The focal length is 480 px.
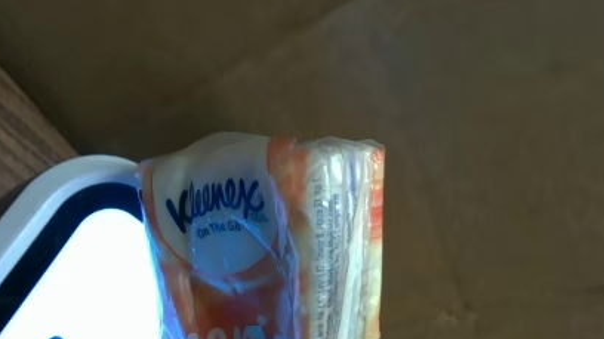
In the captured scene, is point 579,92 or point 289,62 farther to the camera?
point 289,62

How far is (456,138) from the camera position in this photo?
170mm

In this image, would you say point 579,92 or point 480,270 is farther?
point 480,270

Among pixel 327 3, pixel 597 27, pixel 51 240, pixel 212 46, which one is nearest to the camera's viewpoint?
pixel 51 240

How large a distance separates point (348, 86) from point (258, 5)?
4.1 cm

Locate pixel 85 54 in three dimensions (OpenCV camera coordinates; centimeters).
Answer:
(-8.7, -4.6, 19.9)

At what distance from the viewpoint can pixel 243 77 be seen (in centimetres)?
18.3

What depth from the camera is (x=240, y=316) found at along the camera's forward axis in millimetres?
96

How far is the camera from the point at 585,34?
142 millimetres

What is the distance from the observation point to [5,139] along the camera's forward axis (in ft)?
0.64

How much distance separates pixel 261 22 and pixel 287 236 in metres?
0.10

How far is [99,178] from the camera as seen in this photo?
11.9cm

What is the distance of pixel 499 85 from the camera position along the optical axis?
0.16m

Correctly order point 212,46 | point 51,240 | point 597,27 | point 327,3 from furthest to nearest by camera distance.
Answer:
1. point 212,46
2. point 327,3
3. point 597,27
4. point 51,240

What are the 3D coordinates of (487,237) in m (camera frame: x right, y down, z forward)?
(0.073, 0.027, 0.186)

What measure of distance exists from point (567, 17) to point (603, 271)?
99 millimetres

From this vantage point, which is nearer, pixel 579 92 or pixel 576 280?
pixel 579 92

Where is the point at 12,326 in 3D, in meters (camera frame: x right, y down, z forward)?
(-0.061, 0.033, 0.100)

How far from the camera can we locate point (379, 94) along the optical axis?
0.560 ft

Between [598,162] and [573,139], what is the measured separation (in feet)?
0.04

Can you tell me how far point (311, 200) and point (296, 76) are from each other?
98 millimetres

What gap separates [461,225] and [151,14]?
5.59 inches

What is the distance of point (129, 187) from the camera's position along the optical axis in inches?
4.90
